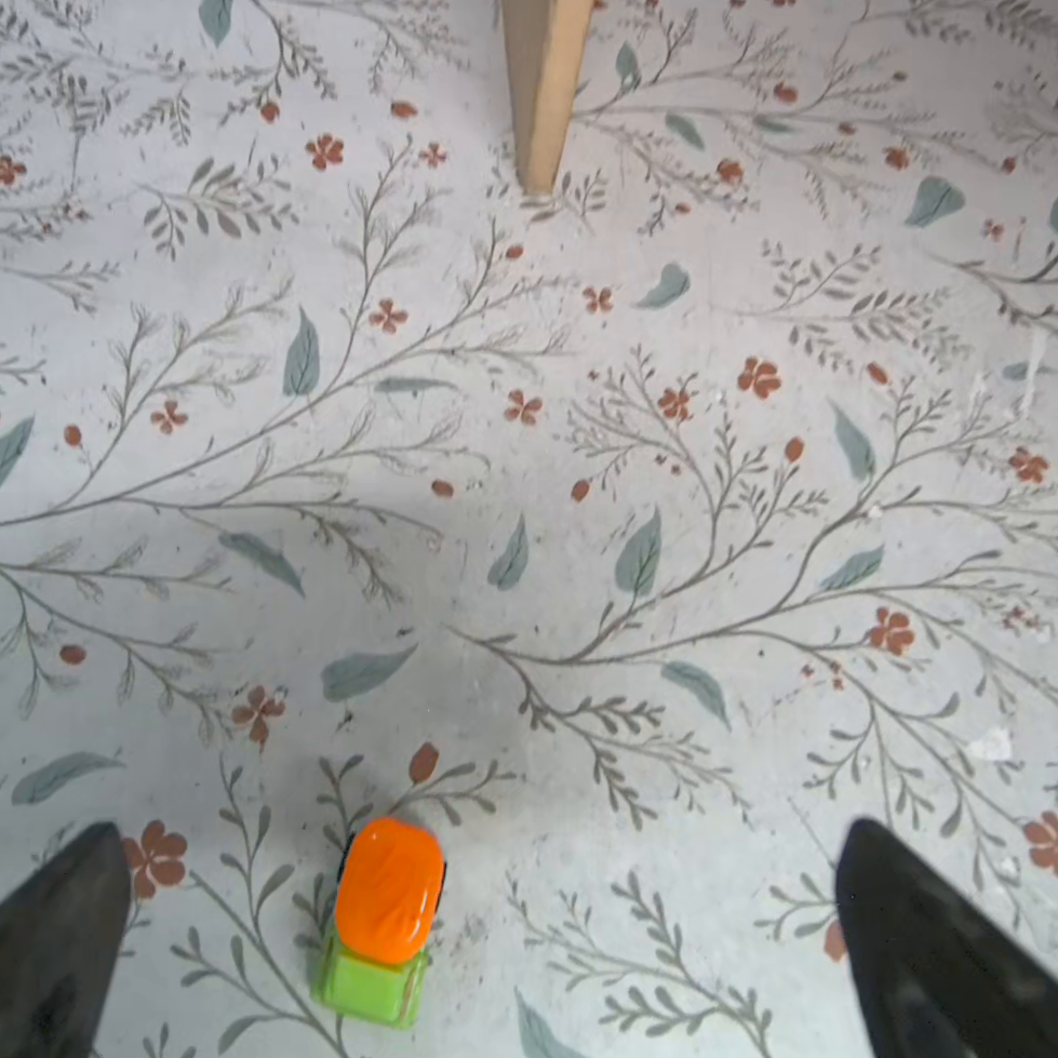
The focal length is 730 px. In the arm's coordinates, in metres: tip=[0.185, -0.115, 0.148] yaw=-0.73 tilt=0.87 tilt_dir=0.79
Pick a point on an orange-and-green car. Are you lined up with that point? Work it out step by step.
Orange-and-green car: at (384, 916)
Where the gripper would land if lowered vertically: (447, 816)
Offset right in the picture: about -0.017 m
Offset up in the picture: about -0.020 m
Picture right, in the arm's axes = (cos(yaw), sin(yaw)) = (cos(-0.73), sin(-0.73)) = (0.745, -0.667)
Picture up, in the arm's axes = (-sin(yaw), cos(yaw)) = (0.667, 0.745)
Move = offset right * picture right + offset up * picture up = -0.017 * (0.745, -0.667) + (-0.020) * (0.667, 0.745) = (-0.026, -0.004) m
New position = tip + move = (0.185, -0.115) + (-0.026, -0.004) = (0.159, -0.119) m
Distance to move = sqrt((-0.026)^2 + (-0.004)^2) = 0.026 m
Lined up (within 0.02 m)? 0.026 >= 0.02, so no
